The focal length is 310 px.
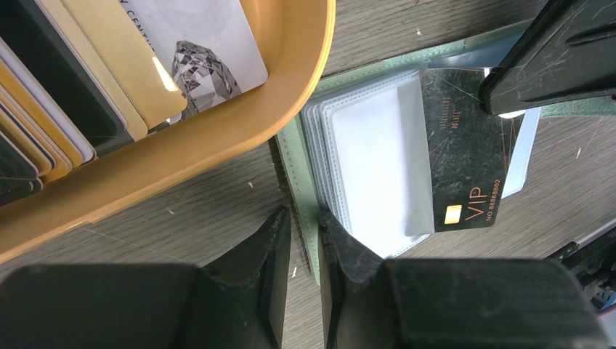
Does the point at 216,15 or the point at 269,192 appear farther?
the point at 269,192

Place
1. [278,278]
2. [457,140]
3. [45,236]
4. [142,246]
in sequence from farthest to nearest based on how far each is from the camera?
[457,140]
[142,246]
[278,278]
[45,236]

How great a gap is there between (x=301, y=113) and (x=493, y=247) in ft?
0.635

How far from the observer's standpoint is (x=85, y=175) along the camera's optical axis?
0.096 metres

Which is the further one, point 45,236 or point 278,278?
point 278,278

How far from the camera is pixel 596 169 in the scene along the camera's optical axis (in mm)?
255

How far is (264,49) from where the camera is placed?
0.111 metres

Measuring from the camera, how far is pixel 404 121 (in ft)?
0.472

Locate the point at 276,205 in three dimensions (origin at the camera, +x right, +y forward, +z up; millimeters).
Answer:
(-15, 147, -13)

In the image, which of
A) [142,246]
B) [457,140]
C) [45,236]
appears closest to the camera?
[45,236]

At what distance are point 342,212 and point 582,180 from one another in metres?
0.233

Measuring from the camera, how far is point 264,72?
0.111 metres

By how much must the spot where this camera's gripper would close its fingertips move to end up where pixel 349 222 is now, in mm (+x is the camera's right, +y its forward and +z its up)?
(22, 2, -4)

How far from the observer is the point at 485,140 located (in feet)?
0.492

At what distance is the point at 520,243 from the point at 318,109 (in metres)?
0.220

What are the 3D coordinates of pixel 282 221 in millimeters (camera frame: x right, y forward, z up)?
(-10, 122, -17)

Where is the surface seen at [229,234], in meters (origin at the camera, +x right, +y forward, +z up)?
(-0.036, 0.143, -0.026)

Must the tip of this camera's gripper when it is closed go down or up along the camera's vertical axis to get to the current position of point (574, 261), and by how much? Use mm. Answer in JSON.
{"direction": "down", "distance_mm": 60}

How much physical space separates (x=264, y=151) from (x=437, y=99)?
8.3cm

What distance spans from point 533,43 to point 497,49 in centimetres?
2.4

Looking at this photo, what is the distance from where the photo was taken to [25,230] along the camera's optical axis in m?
0.078

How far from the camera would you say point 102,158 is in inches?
4.07

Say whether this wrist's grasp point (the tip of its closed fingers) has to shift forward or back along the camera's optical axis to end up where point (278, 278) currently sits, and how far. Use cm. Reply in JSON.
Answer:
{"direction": "back", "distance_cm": 5.5}

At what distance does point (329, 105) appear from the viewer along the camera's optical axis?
128 millimetres

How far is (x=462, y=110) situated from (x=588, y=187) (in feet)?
0.669

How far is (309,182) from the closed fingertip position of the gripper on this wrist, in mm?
16

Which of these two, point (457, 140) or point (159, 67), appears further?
point (457, 140)
